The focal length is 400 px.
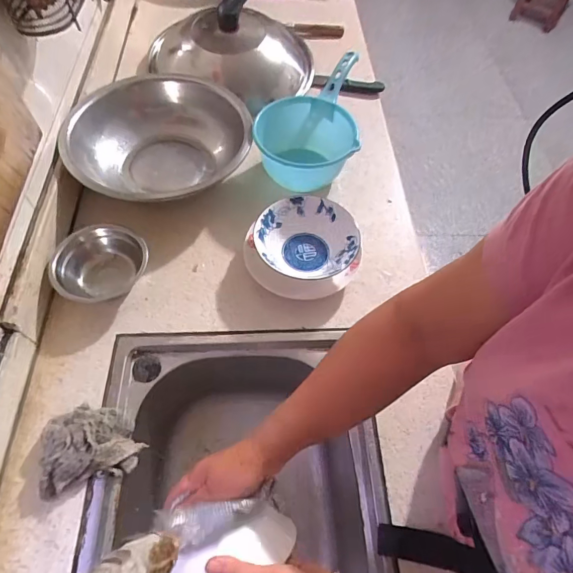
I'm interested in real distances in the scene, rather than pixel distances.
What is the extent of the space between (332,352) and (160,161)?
54.2 centimetres

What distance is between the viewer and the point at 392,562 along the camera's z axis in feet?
1.461

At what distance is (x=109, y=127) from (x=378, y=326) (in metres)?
0.624

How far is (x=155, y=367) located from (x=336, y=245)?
1.092 ft

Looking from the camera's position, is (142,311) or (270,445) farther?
(142,311)

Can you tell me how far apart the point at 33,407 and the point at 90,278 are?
0.648 feet

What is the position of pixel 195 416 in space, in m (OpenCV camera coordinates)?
(-0.155, 0.221, 0.676)

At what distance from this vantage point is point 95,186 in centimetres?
60.4

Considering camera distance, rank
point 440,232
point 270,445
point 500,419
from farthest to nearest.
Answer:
point 440,232, point 270,445, point 500,419

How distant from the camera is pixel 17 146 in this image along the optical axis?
480 mm

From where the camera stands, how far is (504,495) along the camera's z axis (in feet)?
0.964

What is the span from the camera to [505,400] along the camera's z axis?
27.3 cm

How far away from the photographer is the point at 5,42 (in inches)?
20.87

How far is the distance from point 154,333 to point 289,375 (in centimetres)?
24.8

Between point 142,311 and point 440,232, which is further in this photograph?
point 440,232

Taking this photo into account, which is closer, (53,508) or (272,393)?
(53,508)

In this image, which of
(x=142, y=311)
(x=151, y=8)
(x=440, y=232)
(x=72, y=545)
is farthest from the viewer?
(x=440, y=232)

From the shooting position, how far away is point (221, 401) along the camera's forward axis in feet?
2.259

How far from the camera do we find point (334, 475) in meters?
0.635

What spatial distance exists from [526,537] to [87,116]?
0.805 m

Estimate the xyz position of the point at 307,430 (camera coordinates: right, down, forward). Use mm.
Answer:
(21, 146, 404)

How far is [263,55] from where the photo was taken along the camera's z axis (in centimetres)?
82.7

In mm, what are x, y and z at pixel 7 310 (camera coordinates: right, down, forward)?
(-358, 31, 510)
